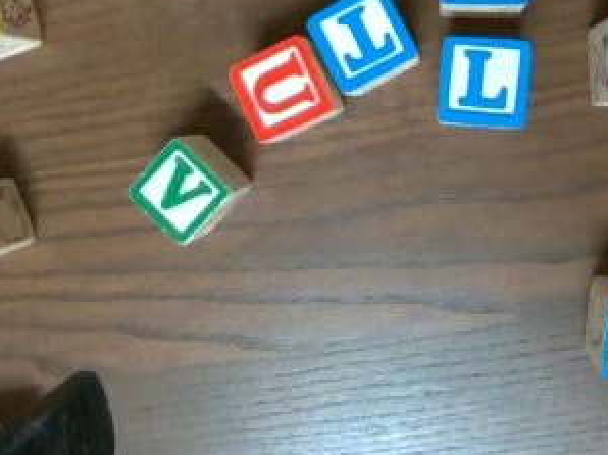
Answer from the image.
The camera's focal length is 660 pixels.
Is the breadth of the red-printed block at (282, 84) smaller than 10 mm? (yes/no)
No
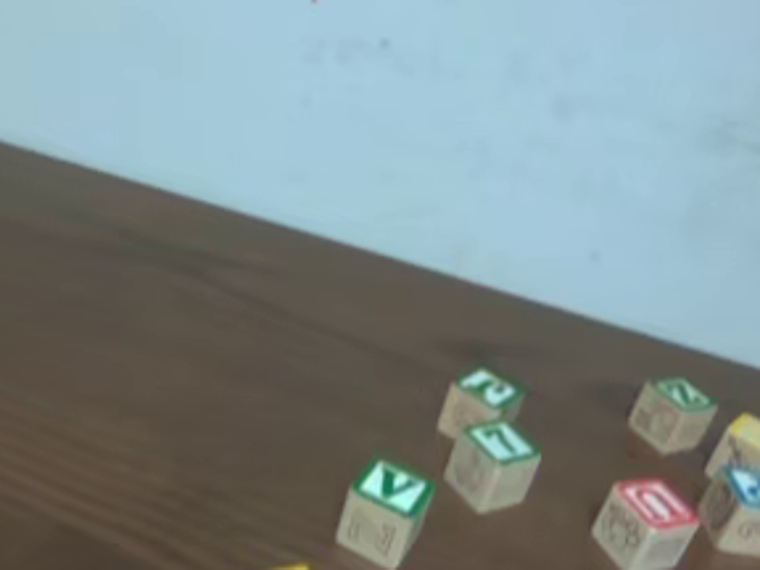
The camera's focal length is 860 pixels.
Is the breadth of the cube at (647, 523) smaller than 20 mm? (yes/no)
No
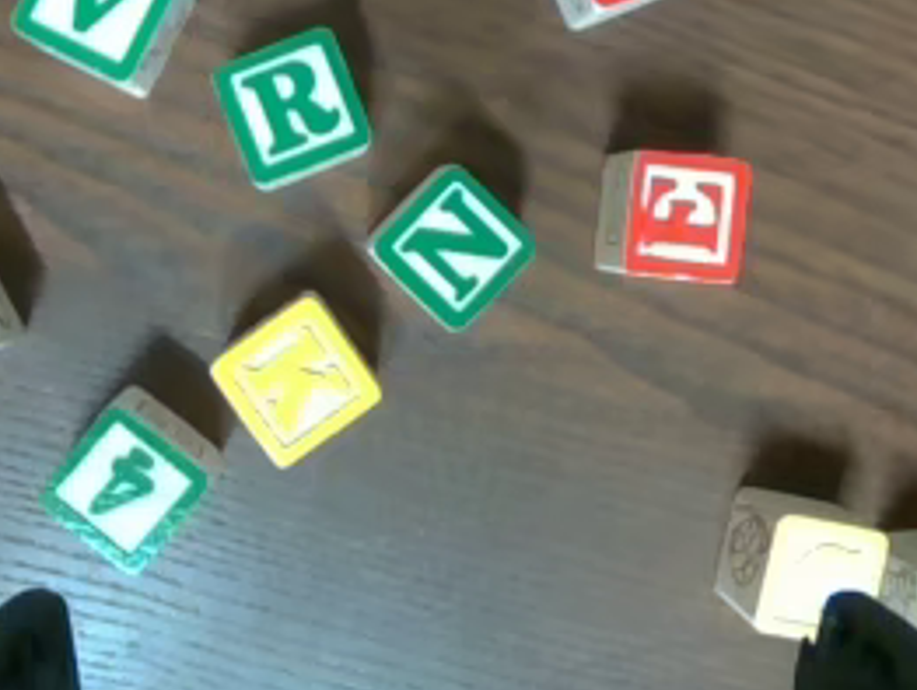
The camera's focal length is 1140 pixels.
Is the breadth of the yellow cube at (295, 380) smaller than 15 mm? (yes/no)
No
